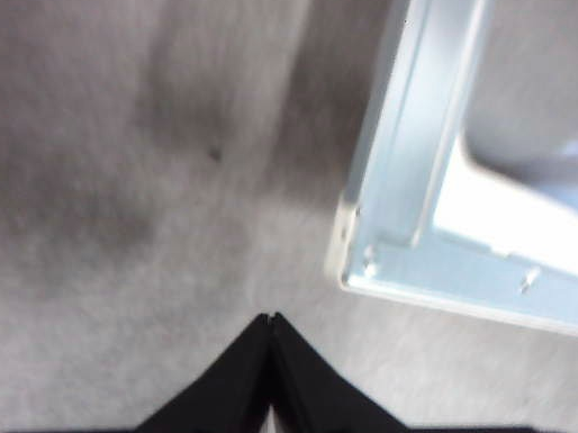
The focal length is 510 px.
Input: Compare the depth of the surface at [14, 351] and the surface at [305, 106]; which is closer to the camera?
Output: The surface at [14, 351].
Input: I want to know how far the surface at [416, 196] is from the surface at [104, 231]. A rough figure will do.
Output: Approximately 8 cm.
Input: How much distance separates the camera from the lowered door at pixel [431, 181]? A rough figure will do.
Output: Approximately 14 cm.
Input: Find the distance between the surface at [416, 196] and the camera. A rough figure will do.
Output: Approximately 13 cm.
